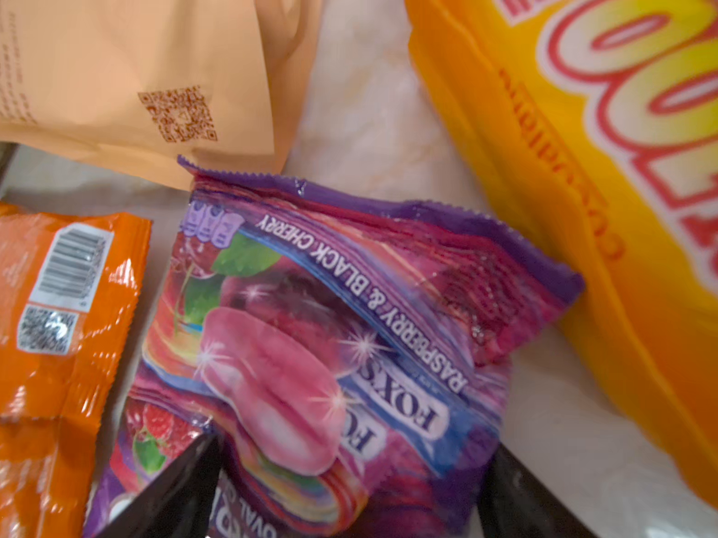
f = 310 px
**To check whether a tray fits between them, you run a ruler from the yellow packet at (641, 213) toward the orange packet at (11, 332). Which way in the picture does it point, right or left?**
Left

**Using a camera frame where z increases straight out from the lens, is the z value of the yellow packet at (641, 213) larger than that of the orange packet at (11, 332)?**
No

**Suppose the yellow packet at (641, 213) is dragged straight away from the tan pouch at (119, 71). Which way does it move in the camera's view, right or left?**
Right

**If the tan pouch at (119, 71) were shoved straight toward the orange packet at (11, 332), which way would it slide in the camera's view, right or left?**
Left

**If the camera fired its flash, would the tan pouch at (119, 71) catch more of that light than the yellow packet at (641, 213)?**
No

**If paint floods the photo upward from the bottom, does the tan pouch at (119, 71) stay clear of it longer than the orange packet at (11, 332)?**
Yes

